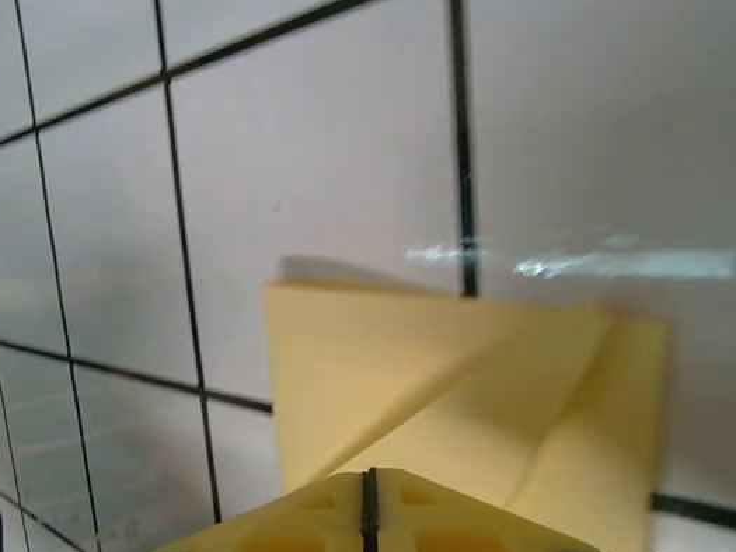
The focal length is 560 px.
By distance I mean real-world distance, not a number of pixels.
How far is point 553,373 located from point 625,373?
0.012 m

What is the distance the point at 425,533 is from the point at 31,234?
24.7 cm

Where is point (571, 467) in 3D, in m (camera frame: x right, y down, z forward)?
(0.038, 0.036, 0.103)

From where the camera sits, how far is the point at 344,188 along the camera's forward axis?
131mm

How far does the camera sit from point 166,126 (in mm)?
172

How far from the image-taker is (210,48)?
0.154 metres

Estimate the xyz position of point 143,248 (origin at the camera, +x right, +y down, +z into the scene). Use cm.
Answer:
(-7.8, -0.9, 19.0)

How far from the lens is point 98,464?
238mm

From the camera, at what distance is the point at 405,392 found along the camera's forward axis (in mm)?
126

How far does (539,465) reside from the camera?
10.7 cm

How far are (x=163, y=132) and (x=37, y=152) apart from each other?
97 mm

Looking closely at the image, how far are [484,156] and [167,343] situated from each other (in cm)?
13.1

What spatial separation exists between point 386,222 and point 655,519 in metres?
0.077

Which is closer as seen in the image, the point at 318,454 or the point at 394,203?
the point at 394,203

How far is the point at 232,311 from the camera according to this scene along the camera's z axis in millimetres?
164

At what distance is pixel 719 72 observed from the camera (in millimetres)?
83

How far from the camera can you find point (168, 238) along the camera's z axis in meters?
0.179

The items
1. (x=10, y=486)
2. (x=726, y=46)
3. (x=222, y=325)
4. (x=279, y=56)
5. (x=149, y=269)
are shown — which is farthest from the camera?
(x=10, y=486)

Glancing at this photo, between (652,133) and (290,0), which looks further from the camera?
(290,0)

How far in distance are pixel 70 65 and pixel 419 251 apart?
165mm

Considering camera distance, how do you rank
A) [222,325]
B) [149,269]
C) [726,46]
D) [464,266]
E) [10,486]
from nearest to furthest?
[726,46] < [464,266] < [222,325] < [149,269] < [10,486]

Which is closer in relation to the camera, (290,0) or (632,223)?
(632,223)

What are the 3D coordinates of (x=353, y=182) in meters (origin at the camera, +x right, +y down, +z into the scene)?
(-0.003, -0.021, 0.129)
